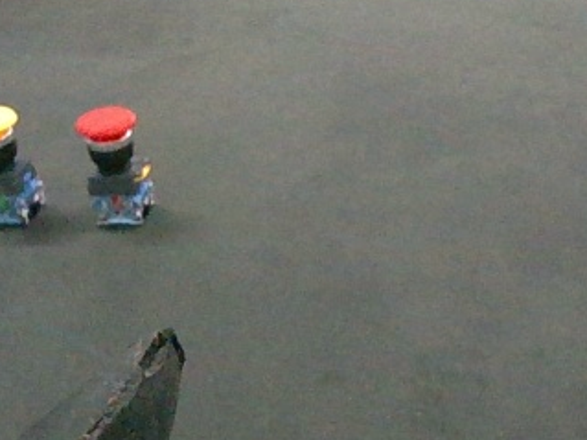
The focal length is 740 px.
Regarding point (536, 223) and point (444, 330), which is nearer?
point (444, 330)

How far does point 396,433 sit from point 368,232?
0.18 metres

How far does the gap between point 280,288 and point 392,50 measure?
1.482ft

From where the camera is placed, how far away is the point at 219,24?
0.94m

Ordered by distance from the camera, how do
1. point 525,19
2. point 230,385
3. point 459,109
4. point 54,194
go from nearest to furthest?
point 230,385, point 54,194, point 459,109, point 525,19

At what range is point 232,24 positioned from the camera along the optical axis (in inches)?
37.02

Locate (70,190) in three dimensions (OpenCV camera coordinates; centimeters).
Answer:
(-16.5, -2.3, 59.2)

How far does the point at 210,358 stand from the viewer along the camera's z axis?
423mm

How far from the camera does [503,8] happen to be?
0.95 meters

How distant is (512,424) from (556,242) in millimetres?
174

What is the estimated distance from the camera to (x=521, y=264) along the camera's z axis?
1.558 ft

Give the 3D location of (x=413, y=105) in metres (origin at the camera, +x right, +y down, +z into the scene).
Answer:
(0.116, -0.111, 0.708)

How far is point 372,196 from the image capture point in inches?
22.09

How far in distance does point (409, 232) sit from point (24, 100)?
435 mm

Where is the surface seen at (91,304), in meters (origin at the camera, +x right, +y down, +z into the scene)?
(-0.119, 0.051, 0.472)

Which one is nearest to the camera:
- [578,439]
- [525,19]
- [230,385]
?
[578,439]

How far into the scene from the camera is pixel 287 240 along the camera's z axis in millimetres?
516

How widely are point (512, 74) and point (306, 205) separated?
33.7cm

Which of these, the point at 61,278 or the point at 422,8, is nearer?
the point at 61,278

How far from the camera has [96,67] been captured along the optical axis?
0.83 m

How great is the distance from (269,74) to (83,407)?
0.72m

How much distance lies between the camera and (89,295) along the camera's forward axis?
0.48 m

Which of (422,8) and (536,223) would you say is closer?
(536,223)
